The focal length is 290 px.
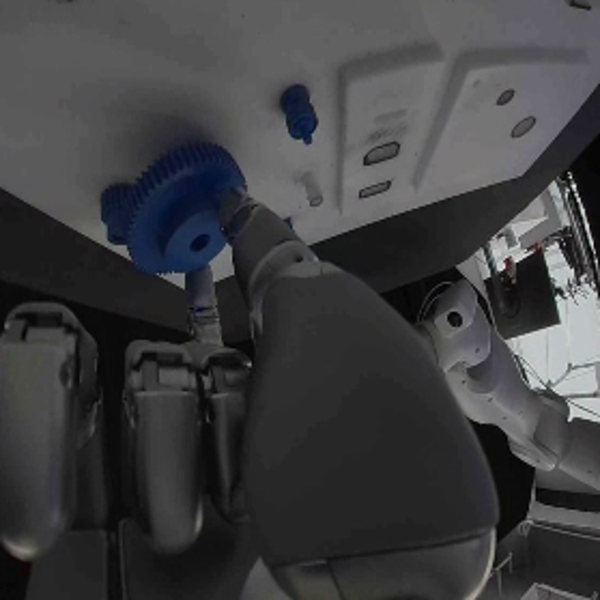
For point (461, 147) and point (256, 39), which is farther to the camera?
point (461, 147)

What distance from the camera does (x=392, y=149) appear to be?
0.552 feet

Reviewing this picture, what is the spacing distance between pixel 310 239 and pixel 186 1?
0.21 metres

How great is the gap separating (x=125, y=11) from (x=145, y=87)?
0.093 feet

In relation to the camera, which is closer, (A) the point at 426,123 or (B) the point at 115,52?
(B) the point at 115,52

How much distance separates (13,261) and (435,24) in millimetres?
272

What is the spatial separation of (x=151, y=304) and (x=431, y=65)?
12.26 inches

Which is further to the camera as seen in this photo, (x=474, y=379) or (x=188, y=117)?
(x=474, y=379)

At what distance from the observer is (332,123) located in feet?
0.47

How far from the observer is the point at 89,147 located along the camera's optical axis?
100mm

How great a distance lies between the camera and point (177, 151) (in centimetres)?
11.9

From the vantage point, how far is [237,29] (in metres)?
0.09

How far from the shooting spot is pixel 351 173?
18.1 cm

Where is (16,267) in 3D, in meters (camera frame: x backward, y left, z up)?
(-0.143, 0.202, 0.021)

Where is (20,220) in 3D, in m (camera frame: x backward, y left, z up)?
(-0.111, 0.155, 0.039)

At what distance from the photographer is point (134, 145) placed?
0.11 m

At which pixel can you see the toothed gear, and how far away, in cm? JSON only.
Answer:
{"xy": [170, 213], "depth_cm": 12.9}

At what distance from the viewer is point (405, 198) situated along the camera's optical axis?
24.7 centimetres
